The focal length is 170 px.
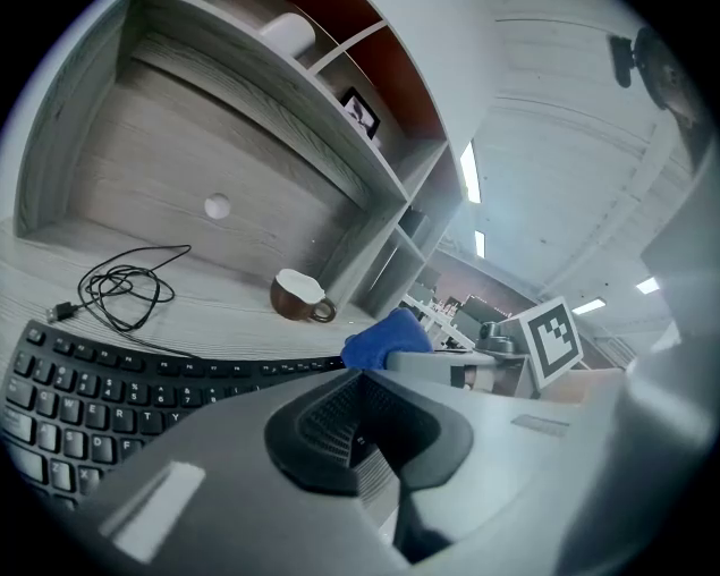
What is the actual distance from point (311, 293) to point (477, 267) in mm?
5633

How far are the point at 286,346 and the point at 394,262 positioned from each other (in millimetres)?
519

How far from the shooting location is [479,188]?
5.785 ft

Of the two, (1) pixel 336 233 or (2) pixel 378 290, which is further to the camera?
(2) pixel 378 290

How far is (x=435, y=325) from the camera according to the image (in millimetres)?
2415

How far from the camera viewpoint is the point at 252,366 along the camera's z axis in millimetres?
138

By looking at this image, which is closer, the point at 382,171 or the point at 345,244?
the point at 382,171

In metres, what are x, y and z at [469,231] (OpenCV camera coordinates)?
(2.667, -1.361, 3.599)

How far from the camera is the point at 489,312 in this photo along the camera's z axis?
2.01m

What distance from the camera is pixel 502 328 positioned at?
151 mm

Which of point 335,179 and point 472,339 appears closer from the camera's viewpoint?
point 335,179

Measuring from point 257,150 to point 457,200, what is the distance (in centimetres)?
63.1

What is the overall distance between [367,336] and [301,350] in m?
0.12

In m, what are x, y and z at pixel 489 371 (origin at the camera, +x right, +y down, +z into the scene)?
(0.114, 0.074, 0.120)

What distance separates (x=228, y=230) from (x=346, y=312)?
378 millimetres

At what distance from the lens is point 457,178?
44.2 centimetres

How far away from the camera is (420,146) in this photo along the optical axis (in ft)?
1.24

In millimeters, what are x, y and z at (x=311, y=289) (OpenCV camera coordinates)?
(-96, 3, 327)

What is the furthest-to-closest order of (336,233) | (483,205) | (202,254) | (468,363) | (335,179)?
(483,205) > (336,233) > (335,179) > (202,254) > (468,363)

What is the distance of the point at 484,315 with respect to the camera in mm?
2030

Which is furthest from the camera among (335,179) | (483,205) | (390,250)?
(483,205)

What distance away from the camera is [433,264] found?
5.52 metres

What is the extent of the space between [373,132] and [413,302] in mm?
2536
